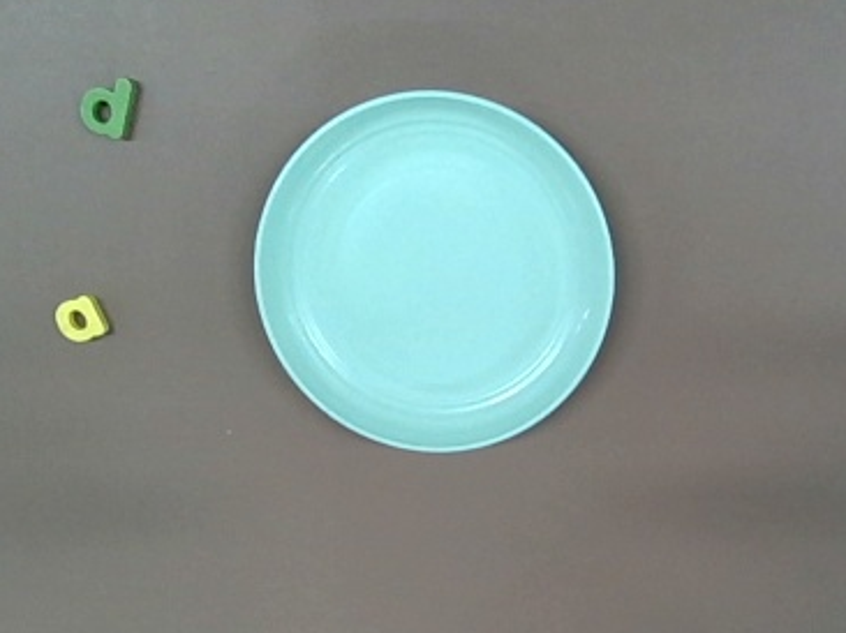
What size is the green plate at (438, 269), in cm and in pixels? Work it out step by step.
True size ~ 19.9 cm
Edges: (376, 99), (491, 443)
Size in the image = sqrt((491 - 376)**2 + (443 - 99)**2) = 363 px
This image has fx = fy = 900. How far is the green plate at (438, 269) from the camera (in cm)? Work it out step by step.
Depth = focal length * true size / size in the image = 900 * 19.9 / 363 = 49.3 cm
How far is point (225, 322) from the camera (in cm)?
52.6
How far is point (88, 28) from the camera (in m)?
0.471
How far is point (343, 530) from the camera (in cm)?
57.3
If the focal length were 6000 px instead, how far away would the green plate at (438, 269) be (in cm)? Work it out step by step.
Depth = focal length * true size / size in the image = 6000 * 19.9 / 363 = 328.9 cm
